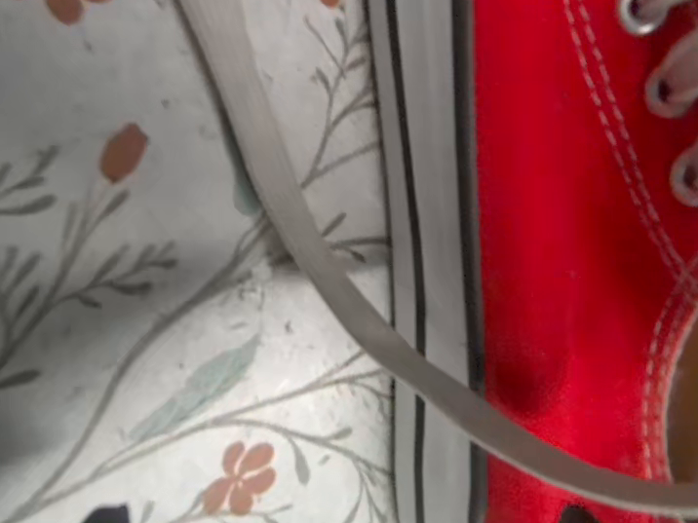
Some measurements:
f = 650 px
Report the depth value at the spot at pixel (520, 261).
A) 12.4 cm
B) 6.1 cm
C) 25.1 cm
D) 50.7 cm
A)
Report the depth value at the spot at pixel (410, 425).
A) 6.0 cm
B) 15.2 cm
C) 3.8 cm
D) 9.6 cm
B)
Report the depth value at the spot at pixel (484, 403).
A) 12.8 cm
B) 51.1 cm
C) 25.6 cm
A)
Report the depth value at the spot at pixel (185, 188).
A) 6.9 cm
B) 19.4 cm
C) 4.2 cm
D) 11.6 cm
D)
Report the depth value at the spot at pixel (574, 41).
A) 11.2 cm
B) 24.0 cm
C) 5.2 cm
A)
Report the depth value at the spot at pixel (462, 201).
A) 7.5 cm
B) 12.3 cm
B)
